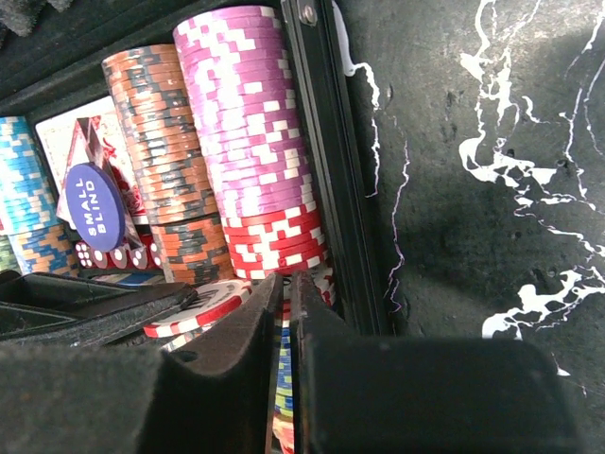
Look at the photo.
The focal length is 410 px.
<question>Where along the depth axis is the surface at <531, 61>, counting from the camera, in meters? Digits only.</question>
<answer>0.126</answer>
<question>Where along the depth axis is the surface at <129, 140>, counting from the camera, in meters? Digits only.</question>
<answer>0.165</answer>
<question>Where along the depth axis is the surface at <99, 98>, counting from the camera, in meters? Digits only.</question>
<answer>0.203</answer>
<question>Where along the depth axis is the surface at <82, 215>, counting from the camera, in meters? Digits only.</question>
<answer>0.218</answer>
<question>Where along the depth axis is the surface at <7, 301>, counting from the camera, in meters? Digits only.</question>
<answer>0.163</answer>
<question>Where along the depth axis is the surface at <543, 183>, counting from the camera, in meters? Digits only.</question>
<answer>0.135</answer>
